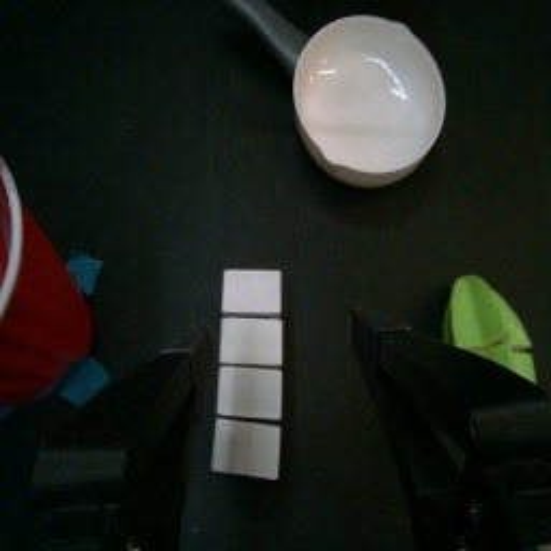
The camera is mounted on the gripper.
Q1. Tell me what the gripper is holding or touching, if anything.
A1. The gripper doesn't appear to be holding anything; its jaws are open.

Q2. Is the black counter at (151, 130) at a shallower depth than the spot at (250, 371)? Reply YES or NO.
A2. NO.

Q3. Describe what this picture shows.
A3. A wrist-camera view of a dark surface with a row of four white blocks, a small white pan with a dark handle, part of a red cup-like container with blue tape by it, and a bright green object, with black gripper fingers in the foreground.

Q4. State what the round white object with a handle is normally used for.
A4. It looks like a small saucepan, which is normally used for heating or cooking food and liquids.

